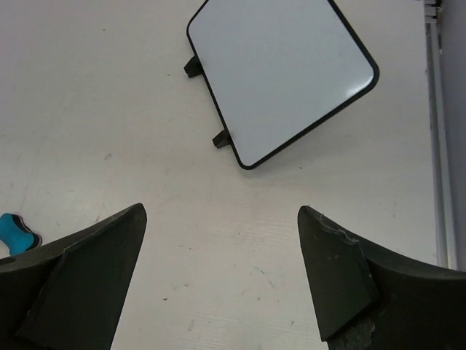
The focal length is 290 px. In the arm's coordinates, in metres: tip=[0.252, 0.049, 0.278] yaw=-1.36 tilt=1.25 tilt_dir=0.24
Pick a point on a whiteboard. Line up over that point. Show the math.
Whiteboard: at (285, 63)
Spot straight below the gripper: (244, 258)
Error right in the image ≈ 0.061 m
Error up in the image ≈ 0.234 m
Image right, in the arm's axes = (cos(yaw), sin(yaw)) = (cos(-1.36), sin(-1.36)) = (0.209, -0.978)
Image up, in the arm's axes = (-sin(yaw), cos(yaw)) = (0.978, 0.209)
Move = error right × image right + error up × image up = 0.061 × (0.209, -0.978) + 0.234 × (0.978, 0.209) = (0.242, -0.011) m
New position = tip + move = (0.252, 0.049) + (0.242, -0.011) = (0.494, 0.038) m
Length of the move = √(0.242² + (-0.011)²) = 0.242 m
Lined up to begin with (within 0.02 m)? 0.242 ≥ 0.02, so no
